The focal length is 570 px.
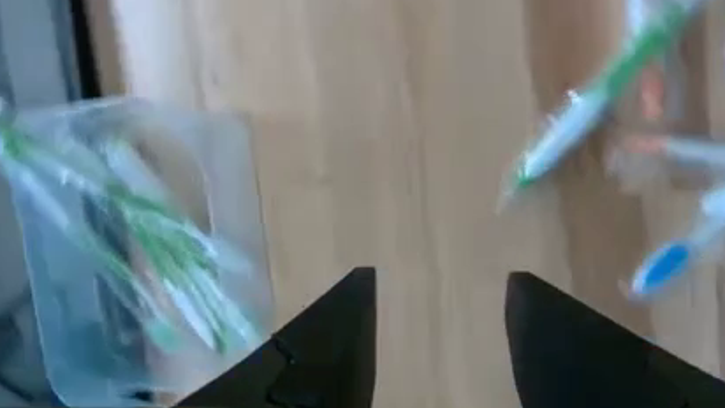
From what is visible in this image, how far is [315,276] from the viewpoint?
0.389m

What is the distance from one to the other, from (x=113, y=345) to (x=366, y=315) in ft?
1.350

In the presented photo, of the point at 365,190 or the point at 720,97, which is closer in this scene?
the point at 720,97

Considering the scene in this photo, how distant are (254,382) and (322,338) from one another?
1.3cm

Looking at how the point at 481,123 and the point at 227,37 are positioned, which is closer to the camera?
the point at 481,123

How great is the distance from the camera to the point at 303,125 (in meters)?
0.378

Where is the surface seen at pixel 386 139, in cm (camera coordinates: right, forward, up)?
(1.5, 35.5, 4.0)

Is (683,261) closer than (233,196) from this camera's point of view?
Yes

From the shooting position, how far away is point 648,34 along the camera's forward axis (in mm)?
277

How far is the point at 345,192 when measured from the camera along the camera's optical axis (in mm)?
371

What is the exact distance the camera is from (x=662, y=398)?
5.9 centimetres

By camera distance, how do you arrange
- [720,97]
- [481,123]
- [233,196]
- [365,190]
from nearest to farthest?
1. [720,97]
2. [481,123]
3. [365,190]
4. [233,196]

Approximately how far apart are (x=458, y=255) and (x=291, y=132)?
0.137 m

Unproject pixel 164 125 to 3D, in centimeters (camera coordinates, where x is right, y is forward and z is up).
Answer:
(-14.4, 42.4, 5.7)

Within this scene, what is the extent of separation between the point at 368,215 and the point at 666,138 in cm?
17.8

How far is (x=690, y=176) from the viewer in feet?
0.930

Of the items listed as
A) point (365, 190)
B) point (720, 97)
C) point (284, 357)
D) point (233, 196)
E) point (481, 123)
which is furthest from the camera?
point (233, 196)

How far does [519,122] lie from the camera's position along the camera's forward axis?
0.318 meters

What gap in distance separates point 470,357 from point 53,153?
293 millimetres

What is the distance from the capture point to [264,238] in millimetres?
402

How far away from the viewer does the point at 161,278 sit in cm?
40.6

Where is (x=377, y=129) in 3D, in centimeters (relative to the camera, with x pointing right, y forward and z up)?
(1.0, 35.6, 4.6)

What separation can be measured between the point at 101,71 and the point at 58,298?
17.2 cm
